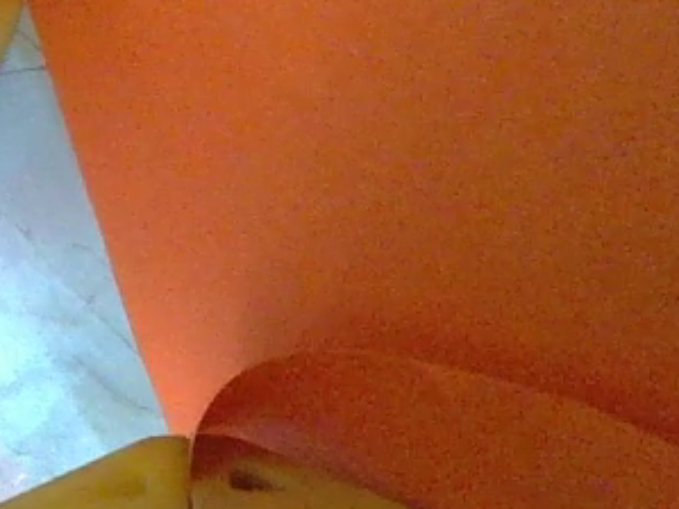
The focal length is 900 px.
Find the depth of the spot at pixel (246, 364). (Unit: mm) A rough figure will do.
98 mm.

Depth-wise, the spot at pixel (80, 246) or the spot at pixel (673, 48): which comes first?
The spot at pixel (673, 48).

How far back from the lens is the spot at pixel (521, 428), in mm? A rough figure will do.
68 mm.

How far from the camera would you say the spot at pixel (577, 426) is, in mm? A rough figure will do.
66 mm.

How far into the scene is the spot at pixel (207, 376), counting from the camera, in mm? A rough figure will do.
105 mm.

Estimate the real-world distance between the spot at pixel (521, 428) and the spot at pixel (80, 246). (Unit: mm) A rough figure will do.
66 mm.

Please estimate how far the spot at pixel (577, 426) lies from the spot at pixel (673, 48). (Unit: mm) A rough figure will do.
28 mm.

